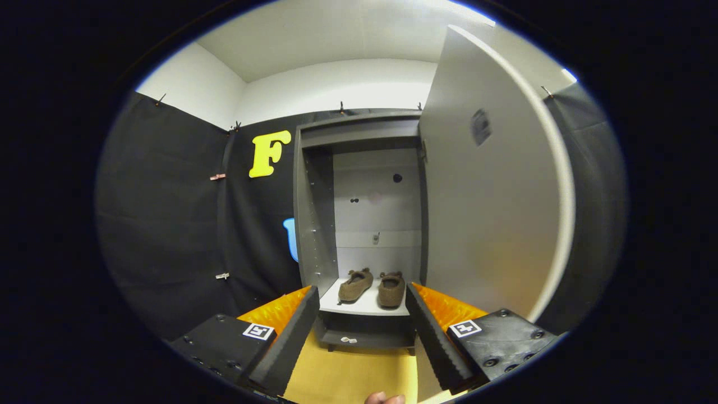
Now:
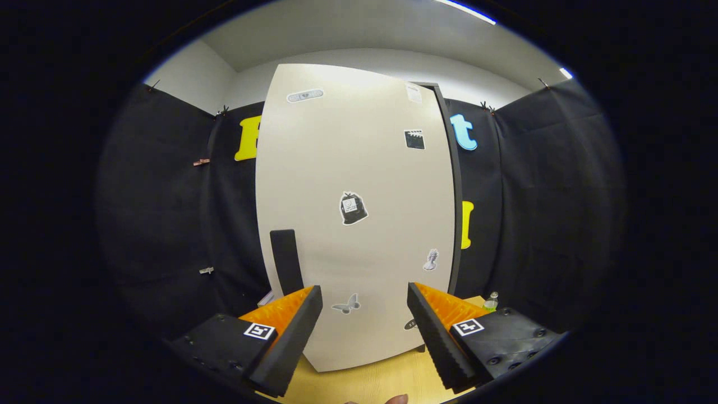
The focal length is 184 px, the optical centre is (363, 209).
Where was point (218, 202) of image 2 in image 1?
[235, 215]
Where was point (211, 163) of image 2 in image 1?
[227, 178]
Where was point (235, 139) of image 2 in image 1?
[248, 156]
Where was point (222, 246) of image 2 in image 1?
[239, 254]
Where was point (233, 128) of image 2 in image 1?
[246, 145]
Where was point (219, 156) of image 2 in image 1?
[234, 172]
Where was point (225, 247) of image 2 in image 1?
[241, 255]
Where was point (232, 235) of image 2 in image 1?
[248, 245]
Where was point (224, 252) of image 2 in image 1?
[239, 259]
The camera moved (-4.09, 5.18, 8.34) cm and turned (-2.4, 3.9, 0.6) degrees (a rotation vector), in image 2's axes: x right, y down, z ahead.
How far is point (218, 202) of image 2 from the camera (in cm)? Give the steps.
Same point in image 1: (235, 215)
Lens distortion: too large to triangulate
Depth by eye ≈ 74.0 cm
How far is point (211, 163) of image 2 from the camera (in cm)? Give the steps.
Same point in image 1: (227, 178)
Lens distortion: too large to triangulate
Depth by eye ≈ 71.8 cm
